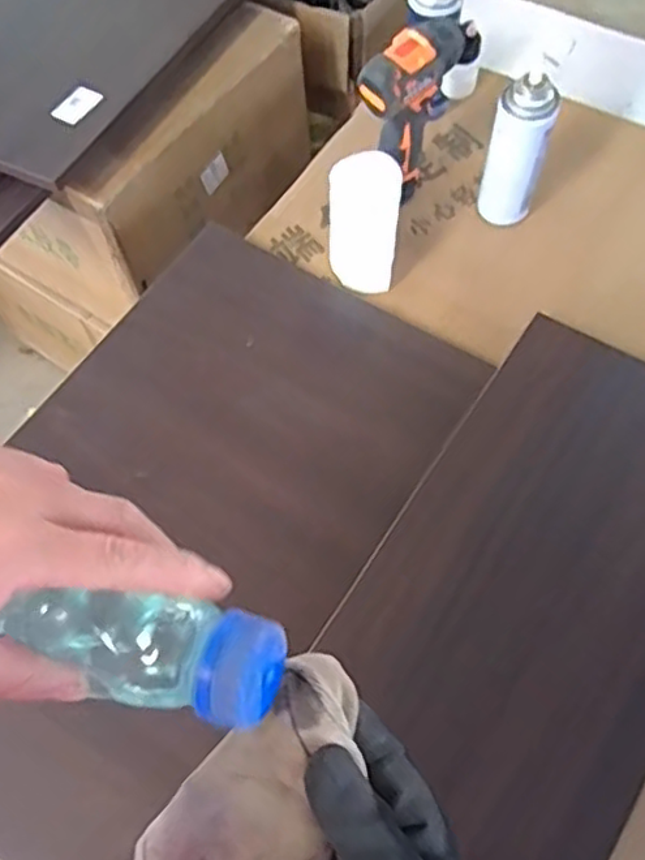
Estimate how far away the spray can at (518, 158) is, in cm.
88.7
